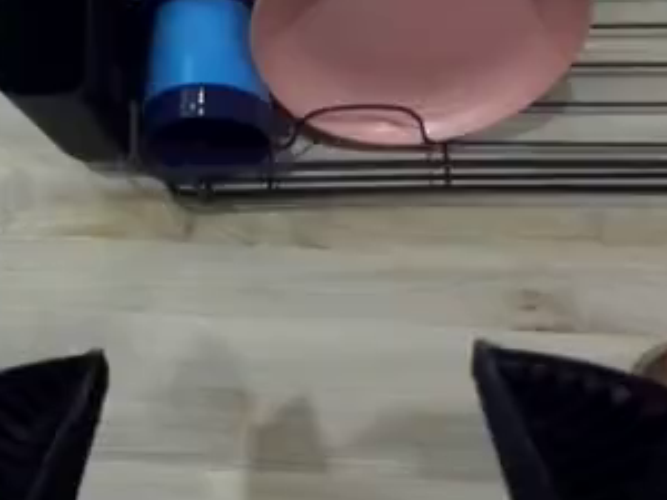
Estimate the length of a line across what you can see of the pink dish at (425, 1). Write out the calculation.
True size: about 17.3 cm
Opposite edges: (252, 22), (588, 22)
Apparent size = 588 - 252 = 336 px
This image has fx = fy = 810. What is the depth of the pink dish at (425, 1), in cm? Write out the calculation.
Depth = focal length * true size / apparent size = 810 * 17.3 / 336 = 41.7 cm
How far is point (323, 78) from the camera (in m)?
0.468
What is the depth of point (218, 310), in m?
0.502
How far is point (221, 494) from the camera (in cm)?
47.8
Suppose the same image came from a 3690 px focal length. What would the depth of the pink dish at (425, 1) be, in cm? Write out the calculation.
Depth = focal length * true size / apparent size = 3690 * 17.3 / 336 = 190.0 cm
